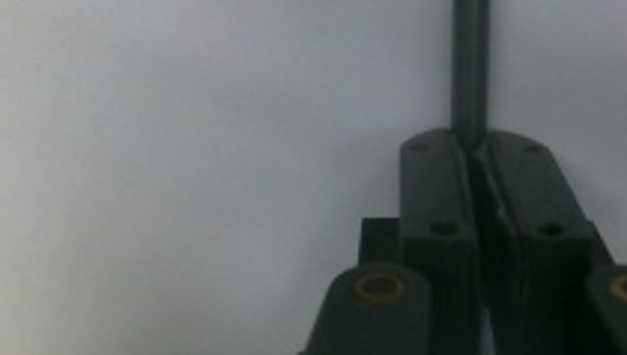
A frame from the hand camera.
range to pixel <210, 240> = 116mm
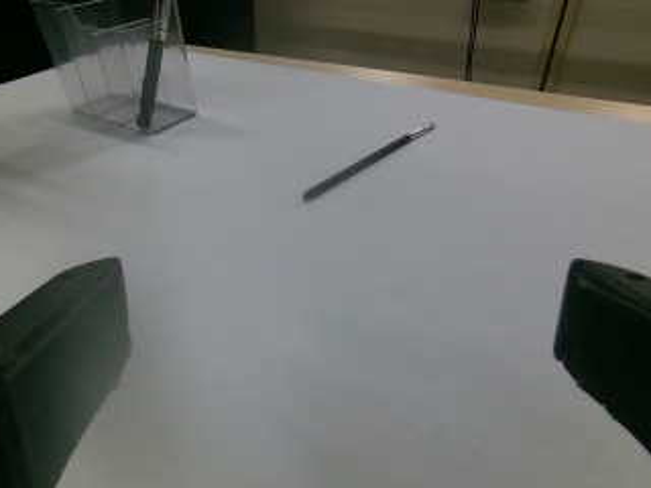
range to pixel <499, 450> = 156mm
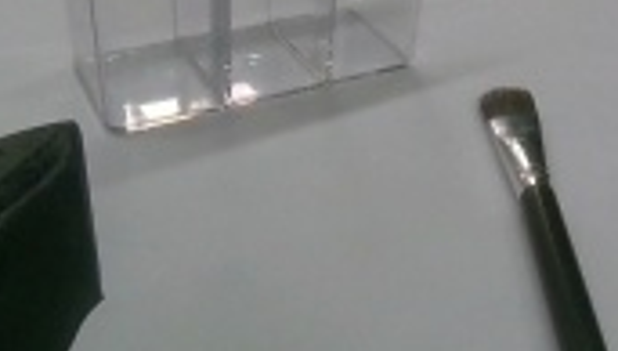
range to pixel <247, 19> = 272mm
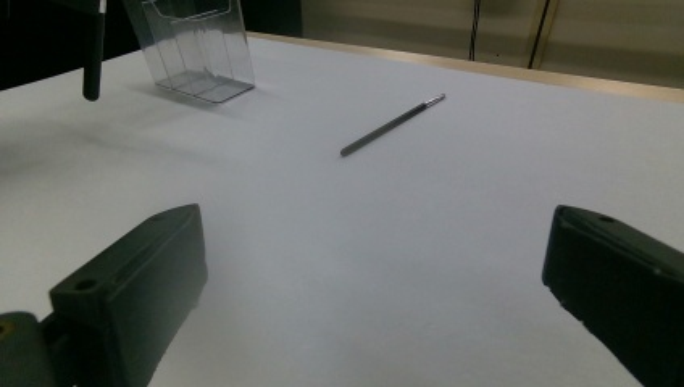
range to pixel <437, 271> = 189mm
